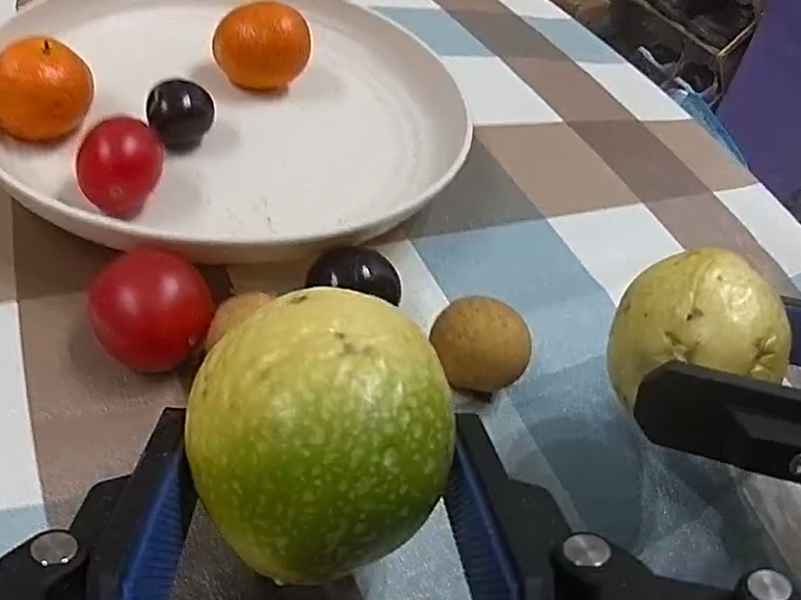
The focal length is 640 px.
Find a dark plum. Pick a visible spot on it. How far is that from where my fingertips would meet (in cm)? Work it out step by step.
Where the fingertips would meet: pixel (319, 427), depth: about 13.1 cm
Dark plum: pixel (180, 114), depth: about 26.5 cm
Ahead = object depth - fingertip depth = 26.5 - 13.1 = 13.4 cm
Right of the fingertips: about -6.0 cm
Down from the fingertips: about -9.7 cm
Straight-line distance = sqrt(ahead^2 + right^2 + down^2) = sqrt(13.4^2 + (-6.0)^2 + (-9.7)^2) = 17.6 cm
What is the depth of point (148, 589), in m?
0.080
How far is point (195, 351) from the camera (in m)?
0.201
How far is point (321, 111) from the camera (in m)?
0.314
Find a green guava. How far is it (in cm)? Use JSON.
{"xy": [320, 433], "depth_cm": 10.2}
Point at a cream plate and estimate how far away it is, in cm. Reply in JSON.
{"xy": [339, 151], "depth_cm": 29.4}
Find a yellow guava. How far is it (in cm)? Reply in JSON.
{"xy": [699, 329], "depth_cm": 15.0}
